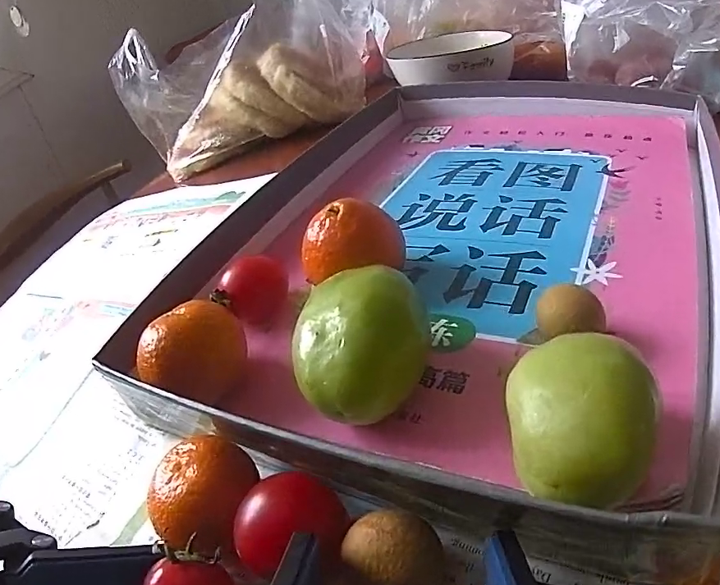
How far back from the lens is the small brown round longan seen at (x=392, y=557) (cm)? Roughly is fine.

11 centimeters

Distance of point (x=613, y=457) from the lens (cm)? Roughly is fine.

9 centimeters

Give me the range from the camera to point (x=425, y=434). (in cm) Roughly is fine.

15 centimeters

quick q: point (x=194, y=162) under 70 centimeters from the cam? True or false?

True

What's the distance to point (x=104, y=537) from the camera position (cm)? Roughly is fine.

16 centimeters

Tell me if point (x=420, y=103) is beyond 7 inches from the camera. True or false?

True

